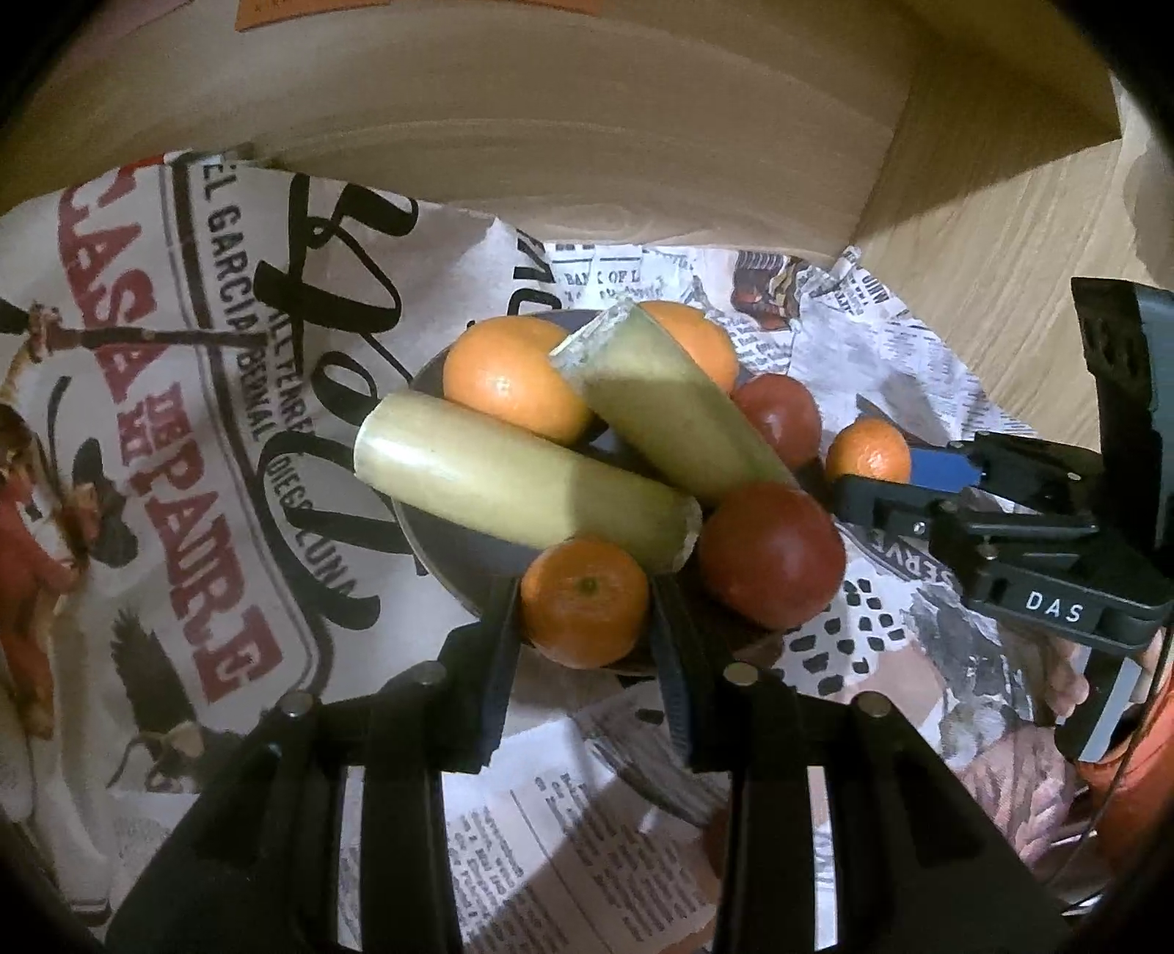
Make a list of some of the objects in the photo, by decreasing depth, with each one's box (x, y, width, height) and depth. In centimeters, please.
1. large orange fruit: [640, 301, 99, 93], 17.7 cm
2. red tomato: [732, 374, 90, 96], 17.6 cm
3. large orange fruit: [443, 316, 149, 129], 15.3 cm
4. large orange fruit: [825, 418, 86, 65], 14.5 cm
5. dark gray bowl: [393, 310, 373, 365], 14.2 cm
6. green cylindrical vegetable piece: [550, 302, 246, 203], 13.4 cm
7. green cylindrical vegetable piece: [354, 391, 347, 181], 13.2 cm
8. red tomato: [699, 483, 147, 147], 12.2 cm
9. large orange fruit: [519, 538, 130, 131], 10.5 cm

